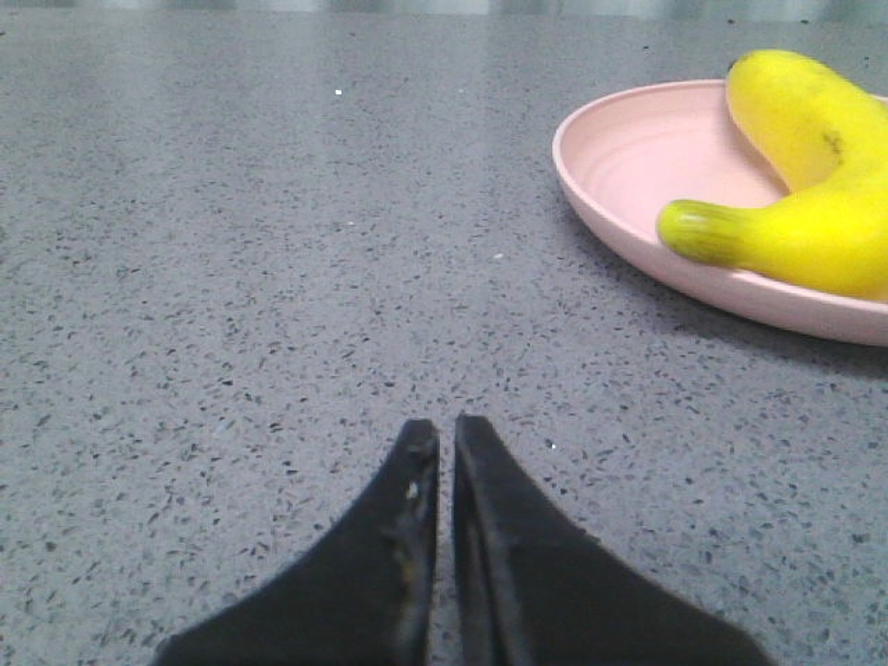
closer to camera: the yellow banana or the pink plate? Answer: The yellow banana
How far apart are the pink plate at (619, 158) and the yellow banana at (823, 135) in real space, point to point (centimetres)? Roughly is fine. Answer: 8 cm
